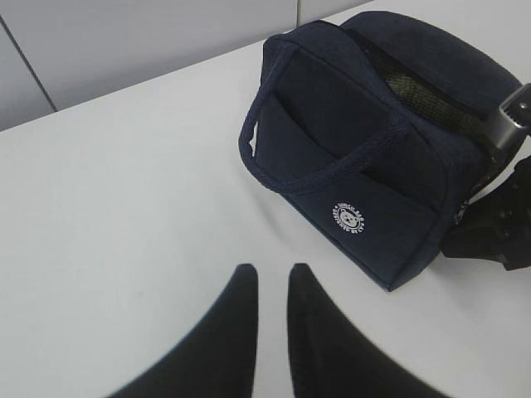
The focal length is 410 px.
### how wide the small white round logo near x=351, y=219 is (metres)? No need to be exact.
Approximately 0.03 m.

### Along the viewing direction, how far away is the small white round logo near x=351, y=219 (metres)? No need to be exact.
Approximately 0.38 m.

